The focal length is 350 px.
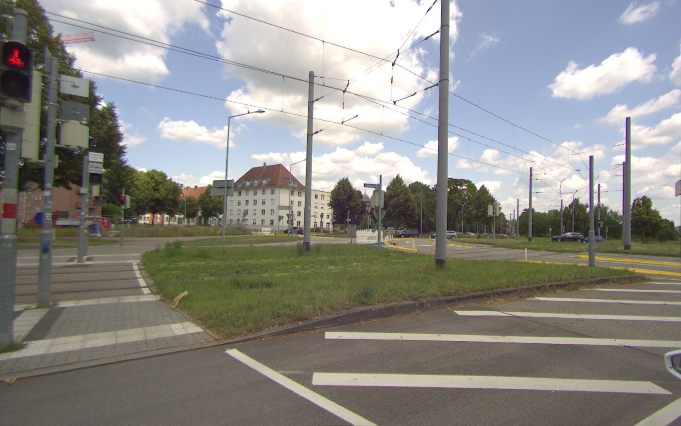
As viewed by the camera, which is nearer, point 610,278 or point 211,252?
point 610,278

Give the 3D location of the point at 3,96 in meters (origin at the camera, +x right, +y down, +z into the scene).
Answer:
(-3.41, -1.15, 3.50)

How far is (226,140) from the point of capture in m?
27.4

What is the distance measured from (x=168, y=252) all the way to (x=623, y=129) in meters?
28.4

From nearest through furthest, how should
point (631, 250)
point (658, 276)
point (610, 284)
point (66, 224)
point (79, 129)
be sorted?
point (79, 129) < point (610, 284) < point (658, 276) < point (631, 250) < point (66, 224)

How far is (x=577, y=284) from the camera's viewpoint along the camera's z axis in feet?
27.9

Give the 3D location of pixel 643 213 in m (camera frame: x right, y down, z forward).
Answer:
(56.41, -0.34, 65.54)

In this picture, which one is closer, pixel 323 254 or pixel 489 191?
pixel 323 254

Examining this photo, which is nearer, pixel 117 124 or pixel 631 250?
pixel 631 250

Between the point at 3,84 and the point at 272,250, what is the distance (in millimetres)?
13304

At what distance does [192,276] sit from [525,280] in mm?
7871

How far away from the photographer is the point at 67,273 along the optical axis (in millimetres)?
8797

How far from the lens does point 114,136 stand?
2259cm

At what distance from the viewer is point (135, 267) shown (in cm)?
1021

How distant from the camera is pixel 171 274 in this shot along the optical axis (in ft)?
29.5

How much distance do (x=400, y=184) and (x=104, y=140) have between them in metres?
54.6

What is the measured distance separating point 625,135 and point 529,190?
19457mm

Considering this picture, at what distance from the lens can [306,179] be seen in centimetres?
1730

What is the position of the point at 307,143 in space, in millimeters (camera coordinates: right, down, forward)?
(-1752, -3410, 17321)

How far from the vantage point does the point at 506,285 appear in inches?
287

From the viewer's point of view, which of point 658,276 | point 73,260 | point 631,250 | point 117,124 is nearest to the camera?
point 658,276

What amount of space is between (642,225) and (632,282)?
84.0 m

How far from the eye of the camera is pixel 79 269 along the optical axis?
982 cm
